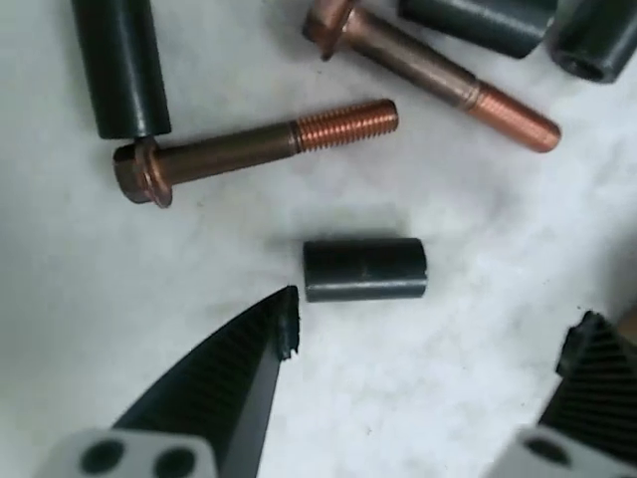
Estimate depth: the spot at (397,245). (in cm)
Close to 12.6 cm.
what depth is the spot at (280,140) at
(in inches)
Around 4.5 in.
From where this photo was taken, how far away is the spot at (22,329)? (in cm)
Depth: 13.7 cm.
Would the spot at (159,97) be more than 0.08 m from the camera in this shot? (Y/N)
Y
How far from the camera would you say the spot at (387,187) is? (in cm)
12.8 cm.
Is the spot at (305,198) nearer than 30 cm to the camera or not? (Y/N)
Y
